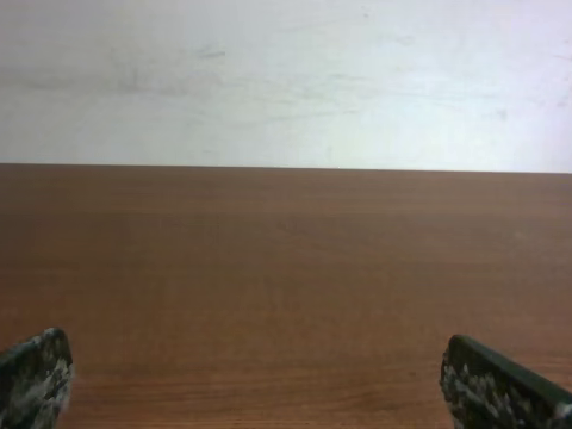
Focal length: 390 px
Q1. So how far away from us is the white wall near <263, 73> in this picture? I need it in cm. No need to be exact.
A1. approx. 56 cm

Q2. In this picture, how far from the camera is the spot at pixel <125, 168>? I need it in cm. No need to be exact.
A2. approx. 59 cm

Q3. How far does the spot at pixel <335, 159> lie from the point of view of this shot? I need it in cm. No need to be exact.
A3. approx. 64 cm

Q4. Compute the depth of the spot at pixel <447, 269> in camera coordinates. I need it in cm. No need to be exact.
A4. approx. 42 cm

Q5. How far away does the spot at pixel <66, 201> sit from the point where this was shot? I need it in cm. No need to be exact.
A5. approx. 49 cm

